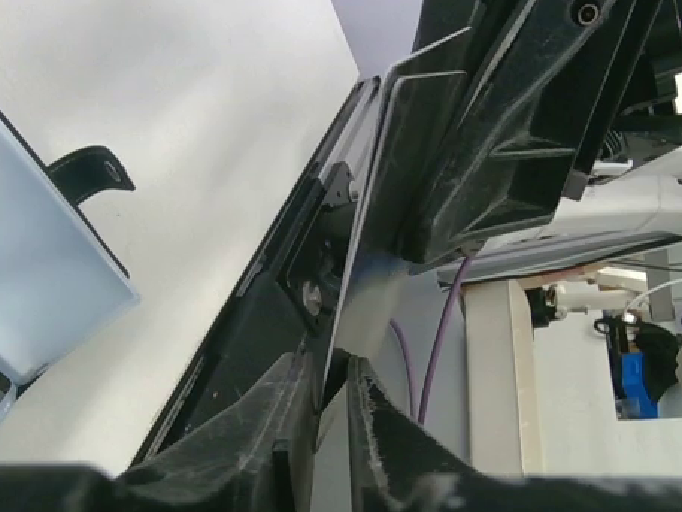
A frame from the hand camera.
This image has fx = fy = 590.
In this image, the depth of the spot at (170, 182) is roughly 36.2 centimeters.
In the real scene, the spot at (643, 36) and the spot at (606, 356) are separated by 294.8 centimeters, point to point.
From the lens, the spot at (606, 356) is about 281.2 centimeters away.
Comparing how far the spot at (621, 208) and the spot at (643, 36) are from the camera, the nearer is the spot at (643, 36).
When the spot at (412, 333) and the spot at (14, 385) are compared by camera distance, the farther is the spot at (412, 333).
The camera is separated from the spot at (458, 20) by 16.5 centimeters.
